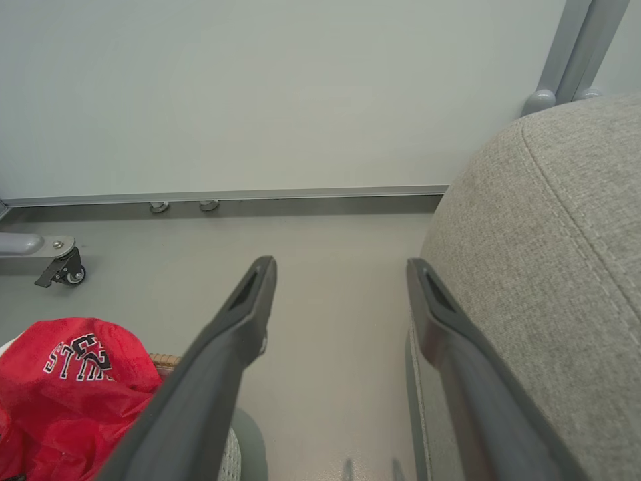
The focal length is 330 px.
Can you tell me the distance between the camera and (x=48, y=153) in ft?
1.783

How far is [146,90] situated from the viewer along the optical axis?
0.460 metres

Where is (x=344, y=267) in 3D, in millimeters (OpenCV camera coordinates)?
(41, 45, 539)

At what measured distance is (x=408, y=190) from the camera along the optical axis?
1.844 ft

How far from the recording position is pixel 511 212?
172 mm

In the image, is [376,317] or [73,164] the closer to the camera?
[376,317]

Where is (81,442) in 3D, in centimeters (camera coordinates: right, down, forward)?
(-21.3, 18.1, 28.8)

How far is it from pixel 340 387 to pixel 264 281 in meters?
0.358

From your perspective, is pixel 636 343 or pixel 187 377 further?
pixel 636 343

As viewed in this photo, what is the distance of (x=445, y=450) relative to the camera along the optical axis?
208 millimetres

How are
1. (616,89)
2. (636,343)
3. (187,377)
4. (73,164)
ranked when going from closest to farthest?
(187,377)
(636,343)
(616,89)
(73,164)

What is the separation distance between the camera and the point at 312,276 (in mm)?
534

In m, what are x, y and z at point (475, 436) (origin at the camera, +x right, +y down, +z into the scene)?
(0.029, 0.037, 0.059)

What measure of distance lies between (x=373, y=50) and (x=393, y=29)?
3.3 centimetres

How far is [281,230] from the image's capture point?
612mm

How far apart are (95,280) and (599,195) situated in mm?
677

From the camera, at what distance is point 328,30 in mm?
394

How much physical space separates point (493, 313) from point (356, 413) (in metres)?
0.287

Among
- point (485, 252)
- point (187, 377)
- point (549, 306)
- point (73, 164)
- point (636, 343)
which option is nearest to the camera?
point (187, 377)

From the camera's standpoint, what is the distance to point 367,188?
1.845 feet

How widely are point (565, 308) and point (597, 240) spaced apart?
0.032m

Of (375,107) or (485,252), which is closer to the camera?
(485,252)

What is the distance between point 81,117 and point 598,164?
62.3 cm
